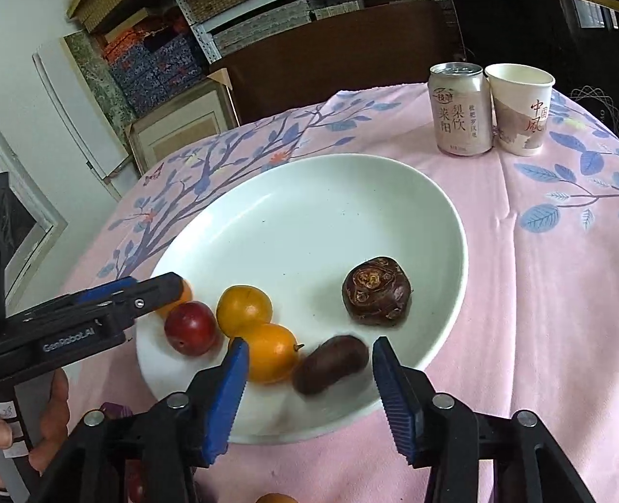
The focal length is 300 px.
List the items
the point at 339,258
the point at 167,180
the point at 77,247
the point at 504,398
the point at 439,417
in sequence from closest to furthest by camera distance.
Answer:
the point at 439,417
the point at 504,398
the point at 339,258
the point at 167,180
the point at 77,247

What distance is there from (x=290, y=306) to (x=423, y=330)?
9.7 cm

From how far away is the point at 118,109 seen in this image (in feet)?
3.93

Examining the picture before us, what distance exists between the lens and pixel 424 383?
0.08 metres

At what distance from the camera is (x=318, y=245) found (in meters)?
0.24

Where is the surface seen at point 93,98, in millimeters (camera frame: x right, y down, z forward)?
(-1073, -785, 1047)

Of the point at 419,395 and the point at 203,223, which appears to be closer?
the point at 419,395

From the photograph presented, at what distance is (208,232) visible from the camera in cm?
28.8

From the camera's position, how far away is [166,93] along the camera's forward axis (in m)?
1.18

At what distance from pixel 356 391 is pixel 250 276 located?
0.459 ft

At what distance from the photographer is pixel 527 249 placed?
0.562ft

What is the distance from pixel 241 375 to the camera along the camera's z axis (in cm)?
10.4

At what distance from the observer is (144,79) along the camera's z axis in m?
1.13

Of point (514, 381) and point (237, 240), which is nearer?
point (514, 381)

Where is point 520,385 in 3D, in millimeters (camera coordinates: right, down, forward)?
(115, 71, 120)

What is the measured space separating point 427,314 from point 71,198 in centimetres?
148.4

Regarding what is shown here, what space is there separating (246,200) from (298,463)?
24.4 cm

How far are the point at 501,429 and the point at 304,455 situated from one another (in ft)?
0.38

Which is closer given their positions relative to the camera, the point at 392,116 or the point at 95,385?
the point at 95,385

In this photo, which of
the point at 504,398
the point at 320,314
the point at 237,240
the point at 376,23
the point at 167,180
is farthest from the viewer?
the point at 376,23

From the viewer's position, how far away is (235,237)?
11.33 inches

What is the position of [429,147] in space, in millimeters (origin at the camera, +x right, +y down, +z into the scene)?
(132, -117, 298)

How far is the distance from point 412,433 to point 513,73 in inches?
13.00
